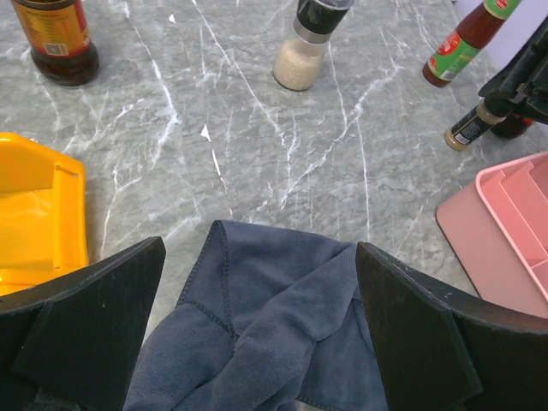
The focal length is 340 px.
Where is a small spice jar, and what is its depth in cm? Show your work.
Pixel: (297, 64)
Edges: (290, 29), (326, 47)
Apparent size = √((326 − 290)² + (47 − 29)²) = 40 px
True size ≈ 5.0 cm
Depth = focal length × true size ÷ apparent size = 340 × 5.0 ÷ 40 = 42.5 cm
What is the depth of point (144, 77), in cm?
41.2
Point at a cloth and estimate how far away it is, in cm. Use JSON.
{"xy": [265, 331], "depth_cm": 27.4}
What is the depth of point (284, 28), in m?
0.522
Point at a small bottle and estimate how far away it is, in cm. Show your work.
Pixel: (63, 51)
Edges: (31, 47), (88, 29)
Apparent size = √((88 − 31)² + (47 − 29)²) = 60 px
True size ≈ 5.9 cm
Depth = focal length × true size ÷ apparent size = 340 × 5.9 ÷ 60 = 33.4 cm
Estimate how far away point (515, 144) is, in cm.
56.0
